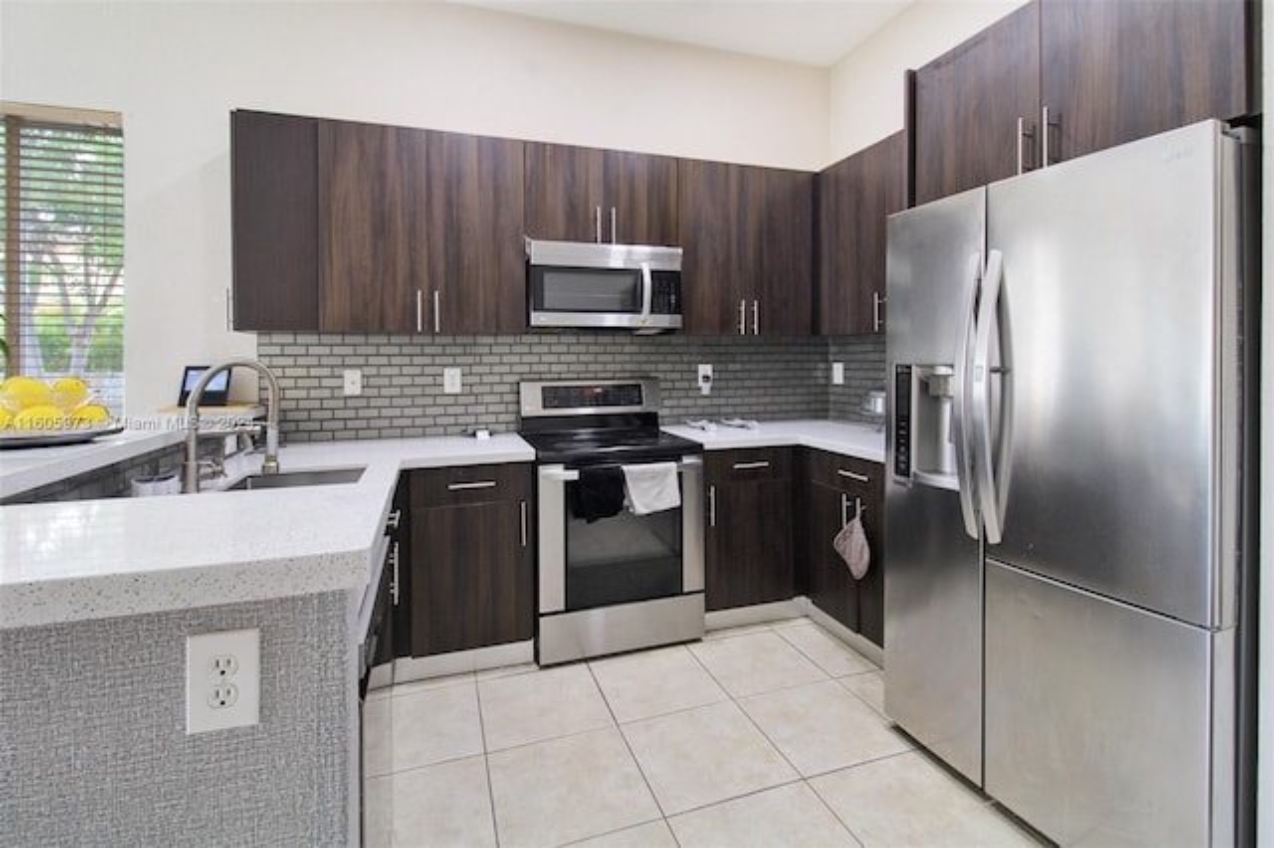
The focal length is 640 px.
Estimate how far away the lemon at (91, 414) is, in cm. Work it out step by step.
Opposite edges: (71, 418), (111, 415)
Actual size ≈ 9.4 cm
Size in the image = √((111 − 71)² + (418 − 415)²) = 40 px
Depth = focal length × actual size / size in the image = 640 × 9.4 / 40 = 150.4 cm
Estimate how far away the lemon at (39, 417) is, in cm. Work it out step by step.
Opposite edges: (14, 418), (65, 418)
Actual size ≈ 11.3 cm
Size in the image = 65 − 14 = 51 px
Depth = focal length × actual size / size in the image = 640 × 11.3 / 51 = 141.8 cm
